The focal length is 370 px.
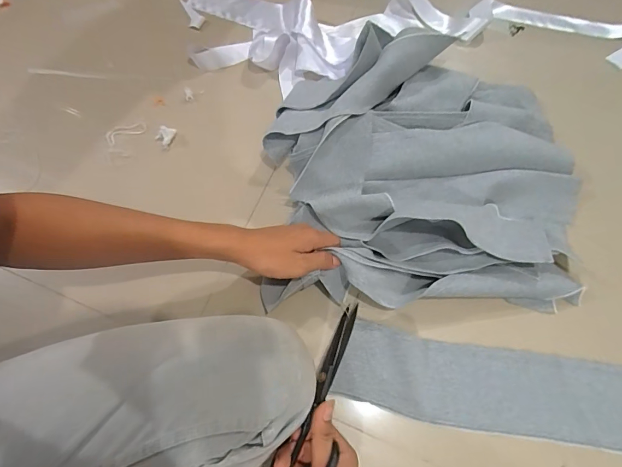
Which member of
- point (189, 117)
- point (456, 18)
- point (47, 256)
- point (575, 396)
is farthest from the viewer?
point (456, 18)

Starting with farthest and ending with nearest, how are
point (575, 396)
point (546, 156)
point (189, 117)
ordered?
point (189, 117), point (546, 156), point (575, 396)

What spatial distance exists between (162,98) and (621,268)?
0.756 metres

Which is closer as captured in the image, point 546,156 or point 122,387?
point 122,387

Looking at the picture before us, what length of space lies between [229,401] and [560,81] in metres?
0.748

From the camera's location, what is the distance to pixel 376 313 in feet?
1.618

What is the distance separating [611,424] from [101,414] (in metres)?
0.557

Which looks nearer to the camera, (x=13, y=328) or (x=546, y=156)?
(x=13, y=328)

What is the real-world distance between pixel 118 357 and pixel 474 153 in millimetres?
511

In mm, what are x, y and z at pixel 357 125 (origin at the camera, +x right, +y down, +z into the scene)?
(66, -155, 537)

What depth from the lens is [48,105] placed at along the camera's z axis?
2.022ft

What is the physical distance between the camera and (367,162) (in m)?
0.535

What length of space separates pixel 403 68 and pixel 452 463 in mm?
530

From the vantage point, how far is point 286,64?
624 mm

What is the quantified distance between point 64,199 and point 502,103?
0.617m

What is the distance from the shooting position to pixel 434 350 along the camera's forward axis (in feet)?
1.560

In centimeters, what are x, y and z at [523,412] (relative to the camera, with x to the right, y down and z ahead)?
(25.4, 21.3, 45.0)

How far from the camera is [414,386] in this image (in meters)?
0.451

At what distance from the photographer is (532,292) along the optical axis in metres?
0.483

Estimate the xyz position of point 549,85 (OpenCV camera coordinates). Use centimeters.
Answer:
(42.3, -26.3, 66.9)

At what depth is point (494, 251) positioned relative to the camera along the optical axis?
479 millimetres

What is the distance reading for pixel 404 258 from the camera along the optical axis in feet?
1.628

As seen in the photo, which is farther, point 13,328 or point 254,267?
point 13,328
